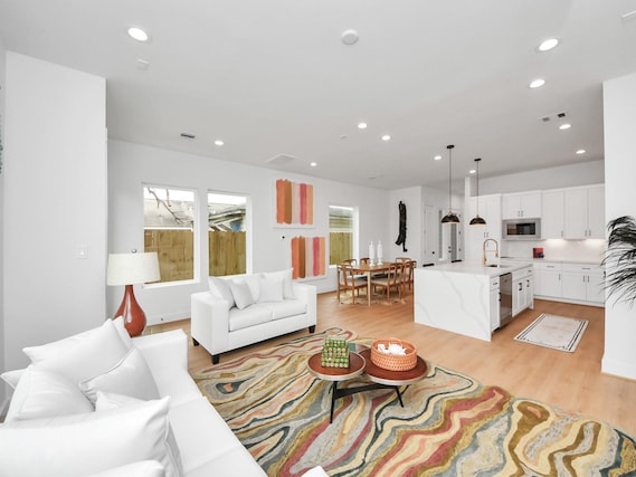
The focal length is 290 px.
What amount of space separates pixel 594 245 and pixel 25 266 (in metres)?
8.26

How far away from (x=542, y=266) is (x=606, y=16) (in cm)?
494

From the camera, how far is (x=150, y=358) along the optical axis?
211cm

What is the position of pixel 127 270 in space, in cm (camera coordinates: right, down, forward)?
(-157, 27, 246)

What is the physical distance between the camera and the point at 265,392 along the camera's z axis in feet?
8.34

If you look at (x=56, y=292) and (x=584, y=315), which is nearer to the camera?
(x=56, y=292)

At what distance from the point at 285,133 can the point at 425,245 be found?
17.7 feet

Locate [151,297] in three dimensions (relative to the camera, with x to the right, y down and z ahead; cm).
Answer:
(-258, 92, 460)

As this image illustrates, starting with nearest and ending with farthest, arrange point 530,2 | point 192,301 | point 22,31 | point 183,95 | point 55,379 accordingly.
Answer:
point 55,379 → point 530,2 → point 22,31 → point 183,95 → point 192,301

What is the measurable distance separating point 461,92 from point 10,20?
11.8 ft

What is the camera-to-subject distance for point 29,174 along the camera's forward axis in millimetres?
2442

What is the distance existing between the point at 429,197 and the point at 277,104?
6.02 metres

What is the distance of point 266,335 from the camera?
3.55 metres

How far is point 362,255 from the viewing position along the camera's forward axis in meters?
7.67

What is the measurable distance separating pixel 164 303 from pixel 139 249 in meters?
0.93

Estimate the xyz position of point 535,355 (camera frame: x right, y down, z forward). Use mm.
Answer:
(2450, 1315, 3108)

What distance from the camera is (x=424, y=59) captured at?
2318 millimetres

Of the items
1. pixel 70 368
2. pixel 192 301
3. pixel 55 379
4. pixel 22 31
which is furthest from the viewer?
pixel 192 301

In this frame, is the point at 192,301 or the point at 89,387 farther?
the point at 192,301

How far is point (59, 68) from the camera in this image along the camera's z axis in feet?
8.42

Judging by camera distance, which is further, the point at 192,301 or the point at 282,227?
the point at 282,227

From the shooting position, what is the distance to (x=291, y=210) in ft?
20.3

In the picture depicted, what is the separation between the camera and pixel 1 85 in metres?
2.30
